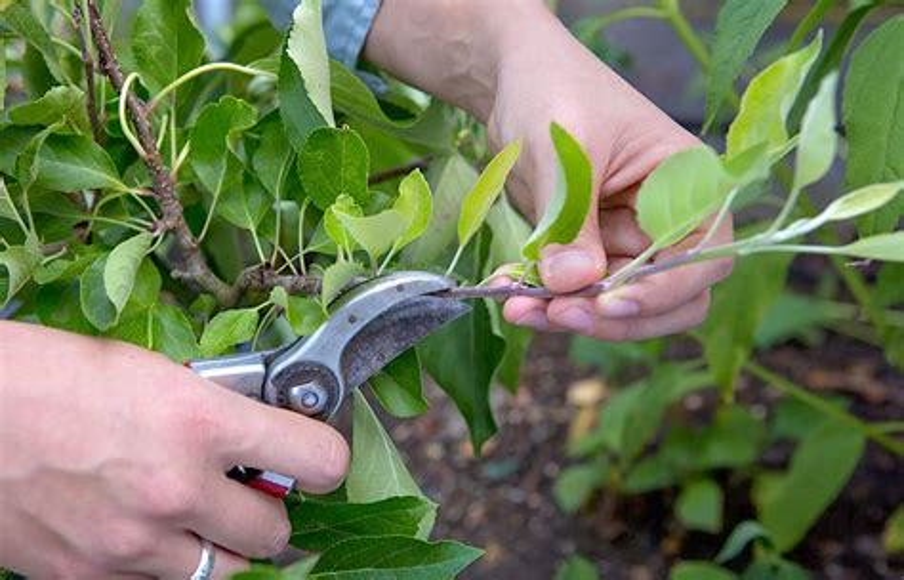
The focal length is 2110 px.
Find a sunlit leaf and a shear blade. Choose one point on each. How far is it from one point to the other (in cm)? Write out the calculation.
Sunlit leaf: at (355, 521), depth ≈ 68.2 cm
Shear blade: at (395, 334), depth ≈ 66.2 cm
Gap in the image plane ≈ 6.2 cm
Depth gap = 68.2 − 66.2 = 2.0 cm
Total distance = √(gap in the image plane² + depth gap²) = √(6.2² + 2.0²) = 6.5 cm
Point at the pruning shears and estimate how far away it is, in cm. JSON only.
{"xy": [336, 353], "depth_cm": 65.1}
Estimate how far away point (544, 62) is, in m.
0.729
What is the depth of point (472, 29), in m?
0.769
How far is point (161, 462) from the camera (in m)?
0.605
